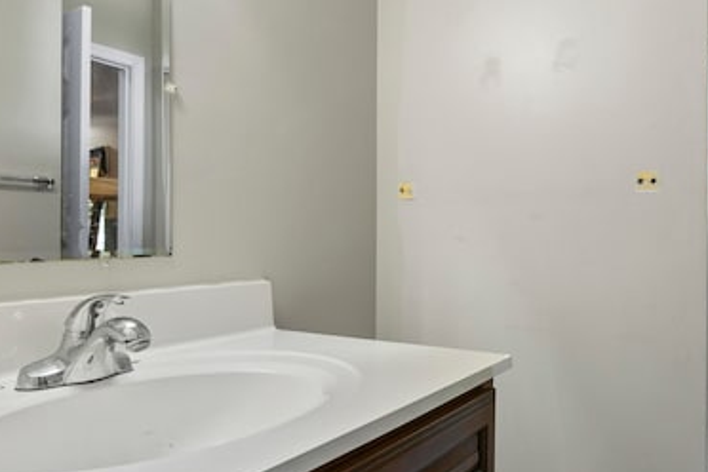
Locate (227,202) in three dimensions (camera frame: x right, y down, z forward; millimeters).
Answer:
(-265, -71, 1338)

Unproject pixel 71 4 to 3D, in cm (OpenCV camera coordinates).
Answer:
(-47, -39, 108)

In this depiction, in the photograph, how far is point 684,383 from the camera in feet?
4.31

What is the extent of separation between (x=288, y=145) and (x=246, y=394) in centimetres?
66

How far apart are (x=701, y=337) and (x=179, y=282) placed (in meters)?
1.12

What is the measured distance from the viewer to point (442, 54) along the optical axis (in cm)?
166

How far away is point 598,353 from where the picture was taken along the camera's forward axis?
4.69ft

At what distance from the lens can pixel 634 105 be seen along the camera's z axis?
4.49ft

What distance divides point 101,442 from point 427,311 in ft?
3.24

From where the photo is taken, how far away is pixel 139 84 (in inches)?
46.5

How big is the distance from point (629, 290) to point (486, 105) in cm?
60

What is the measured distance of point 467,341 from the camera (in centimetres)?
162

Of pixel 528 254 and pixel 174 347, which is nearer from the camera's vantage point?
pixel 174 347

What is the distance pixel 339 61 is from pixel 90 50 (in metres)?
0.69

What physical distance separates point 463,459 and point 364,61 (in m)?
1.17

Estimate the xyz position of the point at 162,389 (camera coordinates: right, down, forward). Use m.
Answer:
(-0.29, 0.23, 0.96)

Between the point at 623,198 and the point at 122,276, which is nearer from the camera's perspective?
the point at 122,276

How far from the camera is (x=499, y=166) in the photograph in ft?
5.14

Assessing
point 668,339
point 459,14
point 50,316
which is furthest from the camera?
point 459,14

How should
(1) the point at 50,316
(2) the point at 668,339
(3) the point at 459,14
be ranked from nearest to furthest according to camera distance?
(1) the point at 50,316 → (2) the point at 668,339 → (3) the point at 459,14

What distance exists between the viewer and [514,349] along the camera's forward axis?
155cm

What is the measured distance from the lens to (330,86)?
63.2 inches

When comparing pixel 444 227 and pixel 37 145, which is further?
pixel 444 227
